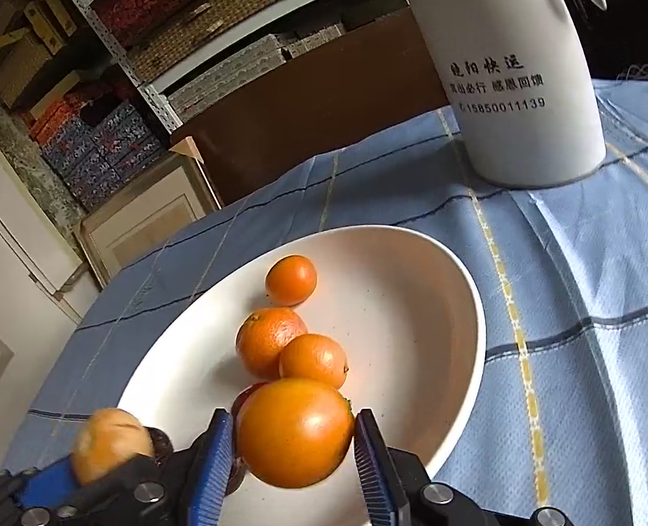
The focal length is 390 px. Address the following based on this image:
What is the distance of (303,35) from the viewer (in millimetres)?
1039

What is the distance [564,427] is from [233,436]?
0.474ft

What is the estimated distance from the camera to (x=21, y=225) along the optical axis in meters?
1.152

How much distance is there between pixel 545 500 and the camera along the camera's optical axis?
0.119m

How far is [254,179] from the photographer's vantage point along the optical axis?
47.14 inches

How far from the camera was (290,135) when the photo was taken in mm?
1116

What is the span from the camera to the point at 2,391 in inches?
35.87

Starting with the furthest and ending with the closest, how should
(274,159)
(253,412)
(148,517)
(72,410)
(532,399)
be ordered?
(274,159) > (72,410) > (532,399) > (253,412) > (148,517)

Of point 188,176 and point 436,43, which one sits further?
point 188,176

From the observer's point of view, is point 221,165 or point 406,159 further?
point 221,165

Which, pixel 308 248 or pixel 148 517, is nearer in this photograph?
pixel 148 517

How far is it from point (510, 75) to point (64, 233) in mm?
1614

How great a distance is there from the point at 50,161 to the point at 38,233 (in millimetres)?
328

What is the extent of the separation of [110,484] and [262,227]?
384mm

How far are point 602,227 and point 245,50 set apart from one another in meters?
1.109

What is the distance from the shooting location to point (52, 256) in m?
1.259

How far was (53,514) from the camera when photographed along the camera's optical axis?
52mm

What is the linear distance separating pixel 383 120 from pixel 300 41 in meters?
0.343

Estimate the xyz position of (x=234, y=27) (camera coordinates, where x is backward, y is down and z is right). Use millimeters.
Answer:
(-959, -696, -239)

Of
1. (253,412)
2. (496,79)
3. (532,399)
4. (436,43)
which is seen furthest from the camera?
(436,43)

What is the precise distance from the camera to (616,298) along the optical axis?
176 mm

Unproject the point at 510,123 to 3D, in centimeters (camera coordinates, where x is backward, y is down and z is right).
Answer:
(-26.9, -11.5, 14.8)

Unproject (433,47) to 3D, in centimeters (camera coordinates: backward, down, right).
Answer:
(-28.5, -18.5, 9.4)
